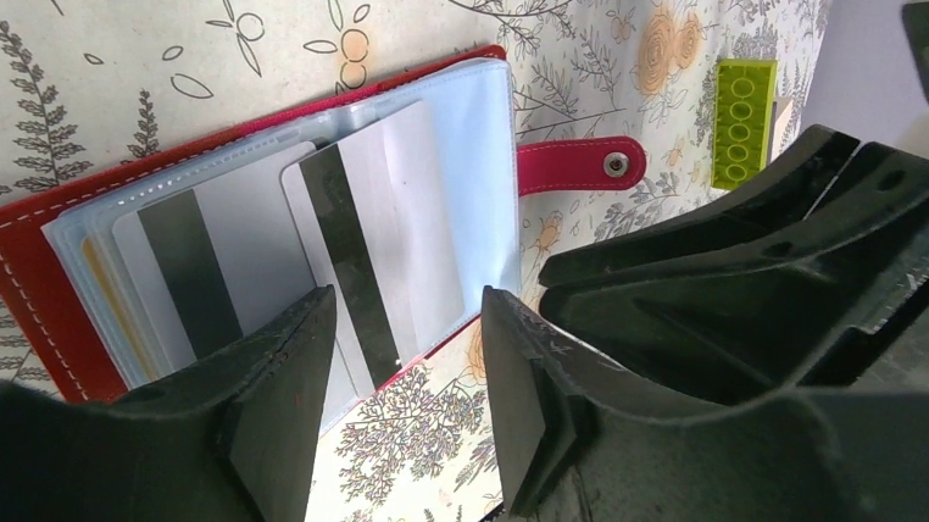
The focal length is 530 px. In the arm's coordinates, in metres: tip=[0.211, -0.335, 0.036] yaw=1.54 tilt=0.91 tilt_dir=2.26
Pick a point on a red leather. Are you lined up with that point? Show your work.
Red leather: at (6, 240)
Spot straight below the gripper: (369, 282)
Gap right in the image ≈ -0.084 m
Gap up in the image ≈ 0.031 m
Image right, in the arm's axes = (cos(yaw), sin(yaw)) = (cos(1.54), sin(1.54)) = (0.031, 1.000)
Image up, in the arm's axes = (-sin(yaw), cos(yaw)) = (-1.000, 0.031)
Move = gap right × image right + gap up × image up = -0.084 × (0.031, 1.000) + 0.031 × (-1.000, 0.031) = (-0.034, -0.083) m
Target = tip + move = (0.211, -0.335) + (-0.034, -0.083) = (0.177, -0.418) m
Length of the move = √((-0.034)² + (-0.083)²) = 0.090 m
Lined up (within 0.02 m)? 0.090 ≥ 0.02, so no
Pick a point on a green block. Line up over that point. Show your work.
Green block: at (746, 77)
Spot straight below the gripper: (369, 282)
Gap right in the image ≈ 0.300 m
Gap up in the image ≈ 0.056 m
Image right, in the arm's axes = (cos(yaw), sin(yaw)) = (cos(1.54), sin(1.54)) = (0.031, 1.000)
Image up, in the arm's axes = (-sin(yaw), cos(yaw)) = (-1.000, 0.031)
Move = gap right × image right + gap up × image up = 0.300 × (0.031, 1.000) + 0.056 × (-1.000, 0.031) = (-0.047, 0.302) m
Target = tip + move = (0.211, -0.335) + (-0.047, 0.302) = (0.164, -0.033) m
Length of the move = √((-0.047)² + 0.302²) = 0.306 m
Lined up before moving (within 0.02 m)? 0.306 ≥ 0.02, so no
